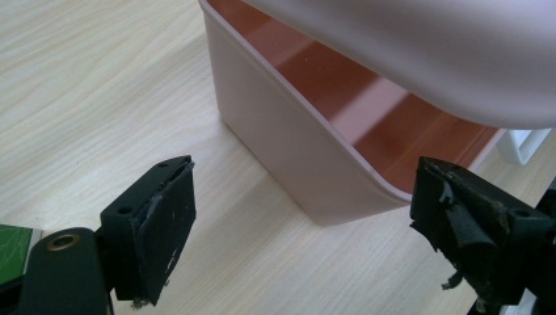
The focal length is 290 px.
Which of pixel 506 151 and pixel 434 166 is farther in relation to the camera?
pixel 506 151

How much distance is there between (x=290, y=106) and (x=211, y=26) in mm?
58

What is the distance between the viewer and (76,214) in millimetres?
210

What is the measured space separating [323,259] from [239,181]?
0.091m

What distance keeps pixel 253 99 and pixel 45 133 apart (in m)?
0.185

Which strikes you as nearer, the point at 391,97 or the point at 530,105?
the point at 530,105

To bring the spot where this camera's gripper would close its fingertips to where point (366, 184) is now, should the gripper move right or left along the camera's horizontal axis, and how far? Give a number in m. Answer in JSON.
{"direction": "right", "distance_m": 0.030}

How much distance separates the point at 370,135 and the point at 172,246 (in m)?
0.220

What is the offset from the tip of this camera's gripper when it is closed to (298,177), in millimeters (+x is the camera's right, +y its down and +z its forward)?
(4, 6, 77)

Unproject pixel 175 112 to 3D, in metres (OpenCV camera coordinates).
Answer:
(-0.090, -0.040, 0.248)

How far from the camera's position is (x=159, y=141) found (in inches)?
9.35

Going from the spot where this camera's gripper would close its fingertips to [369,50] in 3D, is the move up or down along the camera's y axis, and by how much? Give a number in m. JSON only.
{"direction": "up", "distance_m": 0.043}

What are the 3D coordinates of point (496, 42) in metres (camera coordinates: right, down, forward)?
(0.056, -0.030, 0.072)

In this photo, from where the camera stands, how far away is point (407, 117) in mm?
272

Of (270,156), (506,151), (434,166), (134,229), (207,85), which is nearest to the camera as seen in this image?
(134,229)

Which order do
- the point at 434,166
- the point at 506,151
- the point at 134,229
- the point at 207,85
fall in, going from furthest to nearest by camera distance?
the point at 207,85, the point at 506,151, the point at 434,166, the point at 134,229

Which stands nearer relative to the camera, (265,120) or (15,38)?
(265,120)

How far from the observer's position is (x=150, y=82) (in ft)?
0.837

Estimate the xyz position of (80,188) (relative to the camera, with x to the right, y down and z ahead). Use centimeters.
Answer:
(-15.2, 2.3, 21.7)

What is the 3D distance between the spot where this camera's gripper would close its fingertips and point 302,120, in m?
0.032

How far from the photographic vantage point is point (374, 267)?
226 millimetres

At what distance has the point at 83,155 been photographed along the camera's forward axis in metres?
0.226

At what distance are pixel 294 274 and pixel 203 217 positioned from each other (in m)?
0.082

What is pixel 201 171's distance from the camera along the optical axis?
0.234 metres

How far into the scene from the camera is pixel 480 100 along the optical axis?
0.082m

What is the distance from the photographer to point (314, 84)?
10.70 inches

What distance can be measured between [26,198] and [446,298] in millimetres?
332
